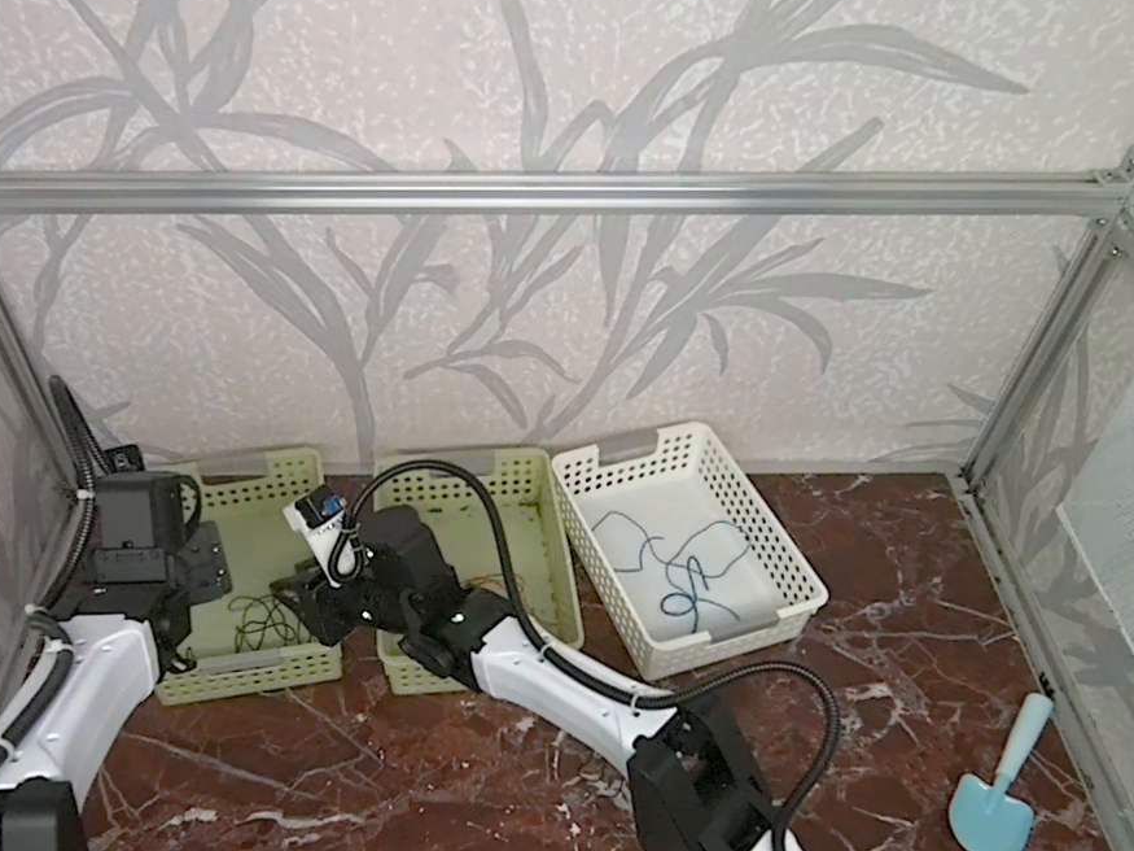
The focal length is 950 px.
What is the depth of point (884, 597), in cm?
111.4
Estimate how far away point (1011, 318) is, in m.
1.113
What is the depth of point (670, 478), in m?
1.207
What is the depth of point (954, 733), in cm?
100.3
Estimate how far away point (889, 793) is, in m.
0.956
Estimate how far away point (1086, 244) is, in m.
1.019
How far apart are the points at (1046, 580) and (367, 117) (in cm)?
95.0
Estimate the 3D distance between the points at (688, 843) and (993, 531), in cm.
79.4
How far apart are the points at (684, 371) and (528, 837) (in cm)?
59.5
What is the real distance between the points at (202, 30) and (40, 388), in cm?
47.8
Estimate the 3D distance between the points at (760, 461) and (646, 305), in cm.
29.7
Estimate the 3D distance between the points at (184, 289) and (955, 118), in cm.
82.3
